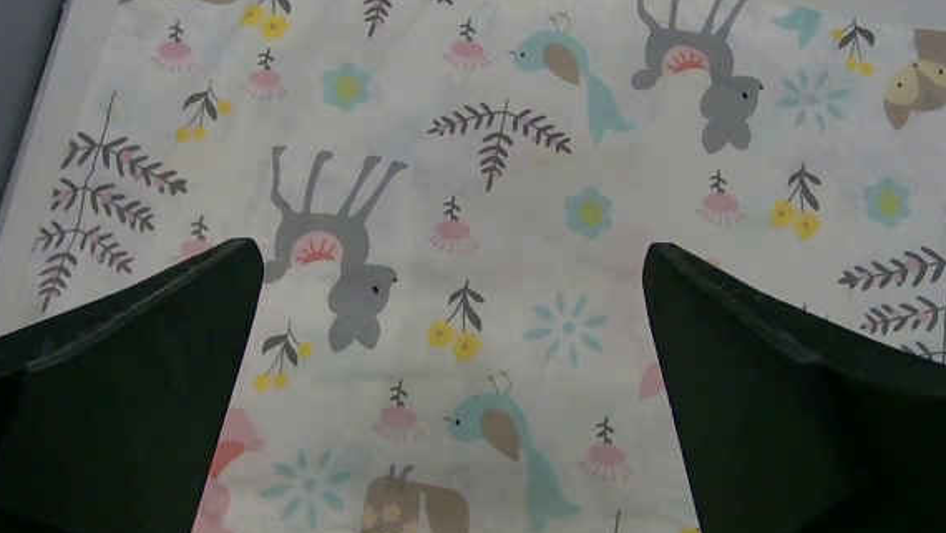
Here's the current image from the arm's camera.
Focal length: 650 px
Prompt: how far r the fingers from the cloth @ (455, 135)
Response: 20.1 cm

